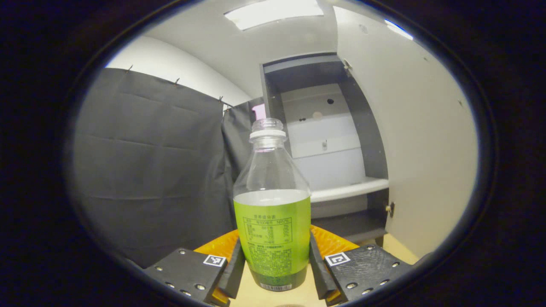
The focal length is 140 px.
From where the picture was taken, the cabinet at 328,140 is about 0.655 m away.
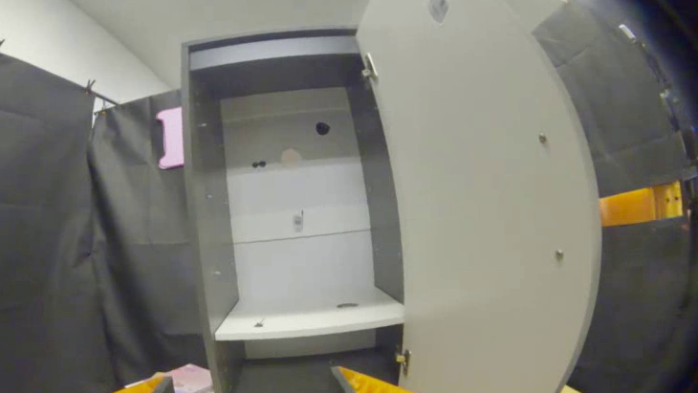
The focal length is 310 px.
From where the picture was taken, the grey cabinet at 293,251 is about 0.759 m away.
